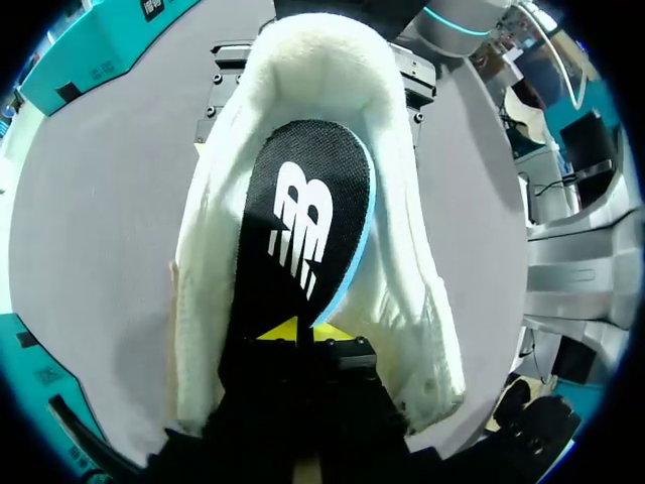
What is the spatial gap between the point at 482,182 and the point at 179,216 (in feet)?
1.034

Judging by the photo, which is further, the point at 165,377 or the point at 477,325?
the point at 477,325

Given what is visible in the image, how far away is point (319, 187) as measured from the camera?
0.094m

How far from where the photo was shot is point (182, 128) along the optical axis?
14.0 cm

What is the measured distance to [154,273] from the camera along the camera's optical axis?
12.7 centimetres

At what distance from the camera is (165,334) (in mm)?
123

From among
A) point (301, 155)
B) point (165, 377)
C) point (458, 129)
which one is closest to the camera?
point (301, 155)

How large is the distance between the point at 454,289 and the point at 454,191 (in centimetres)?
10.0

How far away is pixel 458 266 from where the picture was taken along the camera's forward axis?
0.570 ft

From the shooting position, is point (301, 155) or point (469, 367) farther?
point (469, 367)

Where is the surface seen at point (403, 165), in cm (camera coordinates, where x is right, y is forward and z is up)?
(3.2, 6.9, 2.7)

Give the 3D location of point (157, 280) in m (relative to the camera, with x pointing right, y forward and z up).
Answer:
(-0.119, 0.127, -0.030)

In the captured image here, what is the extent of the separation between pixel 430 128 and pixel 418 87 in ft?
0.422

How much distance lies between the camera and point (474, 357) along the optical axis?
6.68 inches

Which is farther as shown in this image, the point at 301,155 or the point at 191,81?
the point at 191,81

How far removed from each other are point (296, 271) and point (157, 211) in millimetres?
124

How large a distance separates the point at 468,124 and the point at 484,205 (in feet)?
0.390

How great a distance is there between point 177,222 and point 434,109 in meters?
0.293

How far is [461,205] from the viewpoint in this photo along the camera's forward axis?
0.182 meters

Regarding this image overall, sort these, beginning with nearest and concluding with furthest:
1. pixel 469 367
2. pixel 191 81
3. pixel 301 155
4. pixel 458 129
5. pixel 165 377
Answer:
pixel 301 155 → pixel 165 377 → pixel 191 81 → pixel 469 367 → pixel 458 129

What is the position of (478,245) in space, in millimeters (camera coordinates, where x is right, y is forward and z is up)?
(177, 182, -5)

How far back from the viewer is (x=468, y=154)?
195mm

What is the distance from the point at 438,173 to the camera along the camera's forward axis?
0.591 feet
